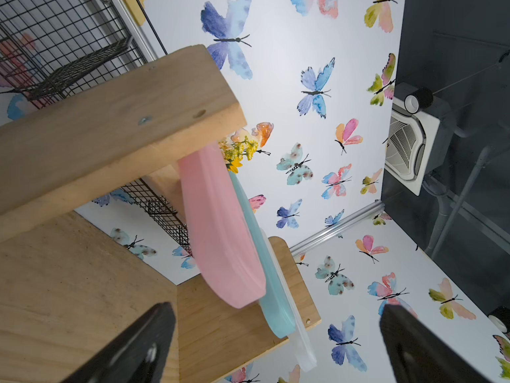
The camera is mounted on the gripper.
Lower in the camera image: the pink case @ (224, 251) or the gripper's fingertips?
the gripper's fingertips
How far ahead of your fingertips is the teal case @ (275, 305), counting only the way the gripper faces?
8 cm
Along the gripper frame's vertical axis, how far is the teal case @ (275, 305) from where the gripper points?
down: 10 cm
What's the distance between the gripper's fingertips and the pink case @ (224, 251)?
4 cm
